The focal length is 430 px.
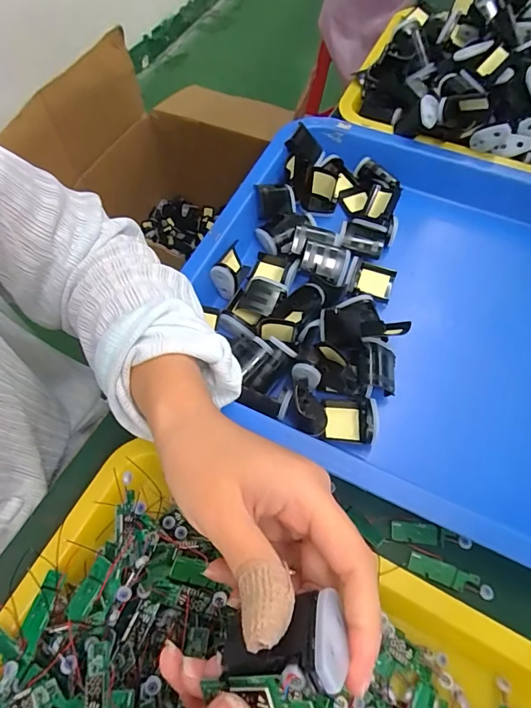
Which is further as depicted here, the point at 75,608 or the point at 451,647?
the point at 451,647

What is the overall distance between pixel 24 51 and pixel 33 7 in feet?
0.467

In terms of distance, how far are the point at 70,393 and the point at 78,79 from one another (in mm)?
779

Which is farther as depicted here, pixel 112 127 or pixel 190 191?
pixel 190 191

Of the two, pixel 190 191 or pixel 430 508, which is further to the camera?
pixel 190 191

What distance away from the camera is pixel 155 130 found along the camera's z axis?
3.620ft

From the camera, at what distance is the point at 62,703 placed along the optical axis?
219mm

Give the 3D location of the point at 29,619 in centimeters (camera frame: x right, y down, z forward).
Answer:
(-13.5, 15.2, 24.4)

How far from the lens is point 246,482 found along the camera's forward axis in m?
0.178

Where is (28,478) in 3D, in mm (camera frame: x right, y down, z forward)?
(-169, 89, 303)

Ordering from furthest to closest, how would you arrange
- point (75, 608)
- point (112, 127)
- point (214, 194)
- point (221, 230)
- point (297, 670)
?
point (214, 194) → point (112, 127) → point (221, 230) → point (75, 608) → point (297, 670)

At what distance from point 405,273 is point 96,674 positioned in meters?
0.439

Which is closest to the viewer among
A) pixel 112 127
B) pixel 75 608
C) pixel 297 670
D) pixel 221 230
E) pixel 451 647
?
pixel 297 670

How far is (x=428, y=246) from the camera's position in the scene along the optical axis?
46.7 centimetres

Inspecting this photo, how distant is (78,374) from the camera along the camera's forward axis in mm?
401

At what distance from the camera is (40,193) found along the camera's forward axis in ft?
0.881

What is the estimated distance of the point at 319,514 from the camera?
0.169 metres

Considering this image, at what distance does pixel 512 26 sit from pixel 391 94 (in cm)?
12.0

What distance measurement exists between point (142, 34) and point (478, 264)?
199.4 centimetres

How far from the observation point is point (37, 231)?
0.874ft

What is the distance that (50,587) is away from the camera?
253 mm

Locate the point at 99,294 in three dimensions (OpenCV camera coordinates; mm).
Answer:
(-110, -40, 280)

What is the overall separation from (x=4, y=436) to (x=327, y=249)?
11.41 inches
